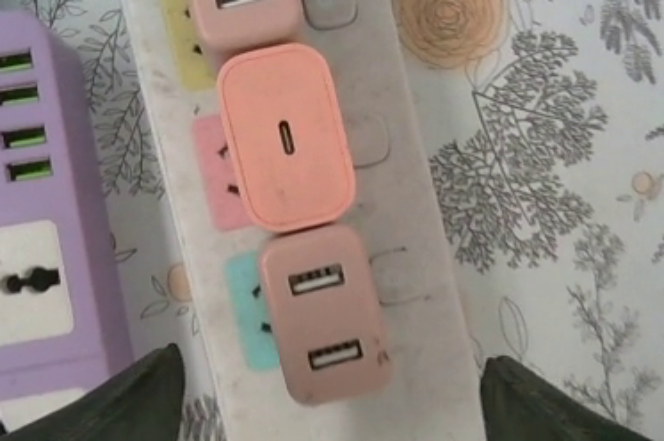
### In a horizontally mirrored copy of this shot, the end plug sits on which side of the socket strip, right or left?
right

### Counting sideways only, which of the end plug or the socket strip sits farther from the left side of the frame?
the socket strip

